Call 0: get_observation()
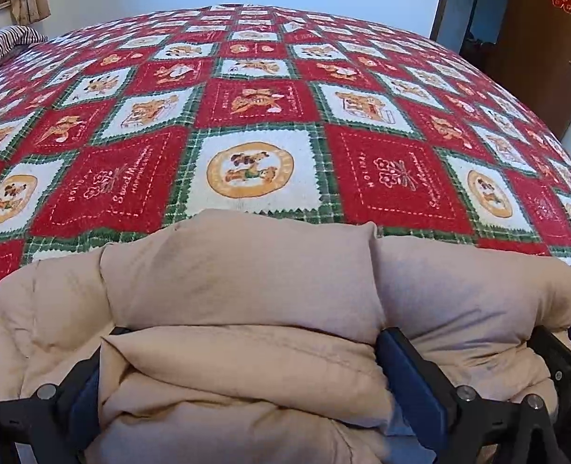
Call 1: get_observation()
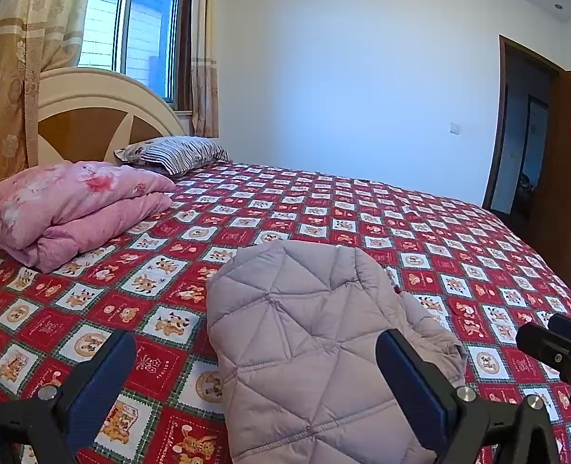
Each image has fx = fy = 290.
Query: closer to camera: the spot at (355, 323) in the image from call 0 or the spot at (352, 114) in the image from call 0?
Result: The spot at (355, 323) in the image from call 0 is nearer.
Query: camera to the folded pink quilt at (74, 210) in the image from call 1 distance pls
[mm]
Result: The depth is 491 millimetres.
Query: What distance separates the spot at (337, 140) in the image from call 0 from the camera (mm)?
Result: About 191 millimetres.
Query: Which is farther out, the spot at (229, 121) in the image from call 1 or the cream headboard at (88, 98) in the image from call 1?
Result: The farther one is the spot at (229, 121) in the image from call 1.
